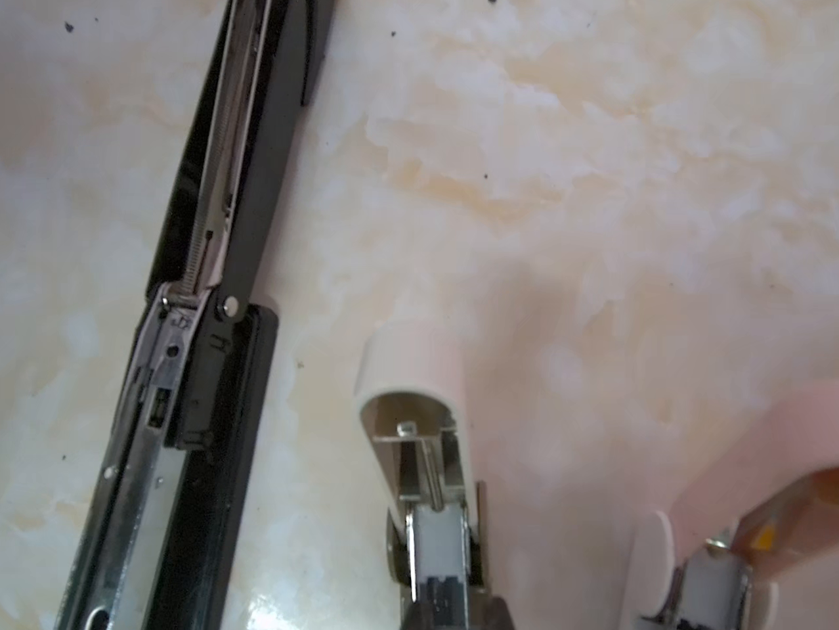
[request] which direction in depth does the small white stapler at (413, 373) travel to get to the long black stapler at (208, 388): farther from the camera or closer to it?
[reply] farther
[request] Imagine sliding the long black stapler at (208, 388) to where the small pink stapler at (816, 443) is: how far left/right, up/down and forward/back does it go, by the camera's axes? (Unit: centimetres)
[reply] right by 13.3cm; down by 0.6cm; back by 6.0cm
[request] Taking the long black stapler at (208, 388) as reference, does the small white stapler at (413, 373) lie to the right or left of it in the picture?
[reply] right
